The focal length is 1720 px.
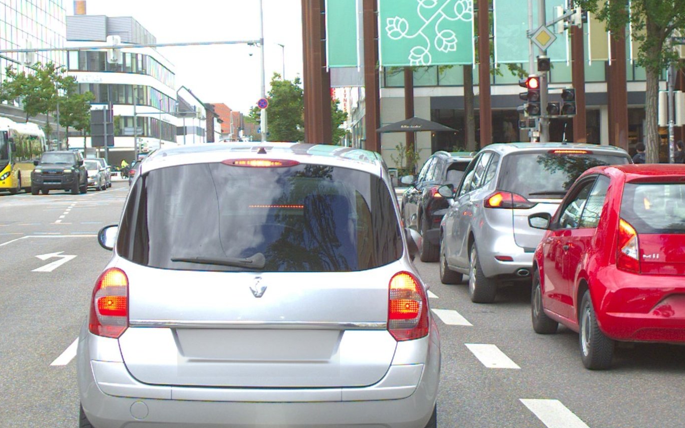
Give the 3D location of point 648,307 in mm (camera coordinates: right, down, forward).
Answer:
(2089, 631, 11810)

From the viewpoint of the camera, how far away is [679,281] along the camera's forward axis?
11.8 m

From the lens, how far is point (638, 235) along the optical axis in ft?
39.3

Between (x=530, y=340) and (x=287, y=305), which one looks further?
(x=530, y=340)

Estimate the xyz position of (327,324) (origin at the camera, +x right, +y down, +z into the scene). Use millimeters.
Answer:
(-68, 476, 7497)

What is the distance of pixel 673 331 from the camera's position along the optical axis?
11.8 metres

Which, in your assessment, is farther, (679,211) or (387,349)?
(679,211)

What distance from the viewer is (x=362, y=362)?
7.53 meters

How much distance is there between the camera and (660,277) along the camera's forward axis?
1185cm

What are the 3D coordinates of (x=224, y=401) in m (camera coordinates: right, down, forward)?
(-0.51, 0.80, 7.42)

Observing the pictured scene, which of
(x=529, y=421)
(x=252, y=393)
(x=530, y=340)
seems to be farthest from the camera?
(x=530, y=340)

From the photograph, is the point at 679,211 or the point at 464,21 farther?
the point at 464,21

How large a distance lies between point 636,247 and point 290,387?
511 centimetres

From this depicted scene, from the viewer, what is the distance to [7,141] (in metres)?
73.2

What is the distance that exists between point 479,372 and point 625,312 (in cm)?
108

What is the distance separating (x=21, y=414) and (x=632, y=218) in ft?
14.8

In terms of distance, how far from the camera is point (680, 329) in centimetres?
1178

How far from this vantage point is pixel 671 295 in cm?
1178

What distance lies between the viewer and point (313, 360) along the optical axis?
757cm

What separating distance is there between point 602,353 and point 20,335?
16.0ft

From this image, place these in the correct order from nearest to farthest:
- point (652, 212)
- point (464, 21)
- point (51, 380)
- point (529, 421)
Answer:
1. point (529, 421)
2. point (51, 380)
3. point (652, 212)
4. point (464, 21)

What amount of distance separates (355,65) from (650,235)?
2123 inches

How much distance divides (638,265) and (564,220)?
87.6 inches
